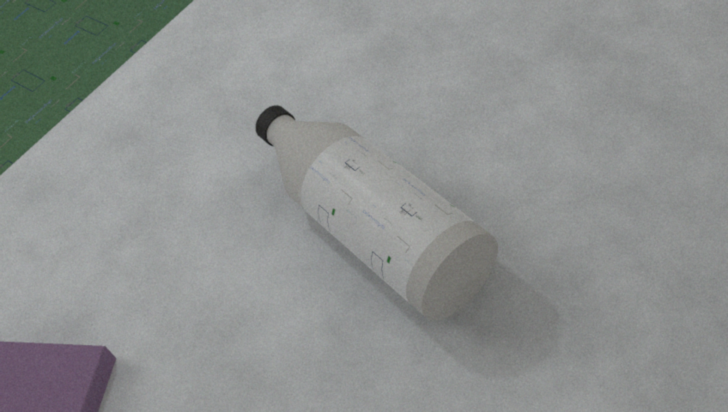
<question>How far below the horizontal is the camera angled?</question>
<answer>51 degrees</answer>
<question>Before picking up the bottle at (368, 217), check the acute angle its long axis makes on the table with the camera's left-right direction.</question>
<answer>49 degrees</answer>
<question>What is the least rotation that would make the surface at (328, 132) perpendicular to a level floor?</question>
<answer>74 degrees</answer>
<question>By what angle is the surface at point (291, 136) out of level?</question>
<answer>31 degrees</answer>
